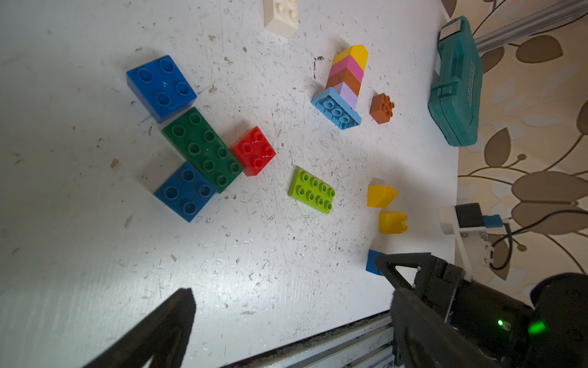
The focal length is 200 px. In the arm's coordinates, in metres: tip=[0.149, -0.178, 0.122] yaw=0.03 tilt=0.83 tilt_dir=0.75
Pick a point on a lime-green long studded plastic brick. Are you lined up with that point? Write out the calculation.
Lime-green long studded plastic brick: pixel (309, 189)
Where the gripper would land, going straight down: (213, 249)
Gap right in the picture ~ 0.105 m
Gap up in the picture ~ 0.050 m
Picture right, in the arm's axes = (cos(yaw), sin(yaw)) = (cos(0.03), sin(0.03)) = (1.000, 0.030)
Picture up, in the arm's axes = (-sin(yaw), cos(yaw)) = (-0.030, 1.000)
Move = gap right * picture right + gap up * picture up = 0.105 * (1.000, 0.030) + 0.050 * (-0.030, 1.000) = (0.103, 0.053) m
Goal = tip + move = (0.149, -0.178) + (0.103, 0.053) = (0.252, -0.125) m
Length of the move = sqrt(0.103**2 + 0.053**2) = 0.116 m
Lined up (within 0.02 m)? 0.116 >= 0.02, so no
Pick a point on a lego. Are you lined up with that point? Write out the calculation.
Lego: pixel (156, 81)
Where the gripper would land, going straight down: (213, 249)
Gap right in the picture ~ -0.046 m
Gap up in the picture ~ 0.120 m
Picture right, in the arm's axes = (cos(yaw), sin(yaw)) = (cos(0.03), sin(0.03)) = (1.000, 0.030)
Picture up, in the arm's axes = (-sin(yaw), cos(yaw)) = (-0.030, 1.000)
Move = gap right * picture right + gap up * picture up = -0.046 * (1.000, 0.030) + 0.120 * (-0.030, 1.000) = (-0.050, 0.119) m
Goal = tip + move = (0.149, -0.178) + (-0.050, 0.119) = (0.099, -0.059) m
Length of the move = sqrt((-0.050)**2 + 0.119**2) = 0.129 m
Lined up (within 0.02 m)? 0.129 >= 0.02, so no
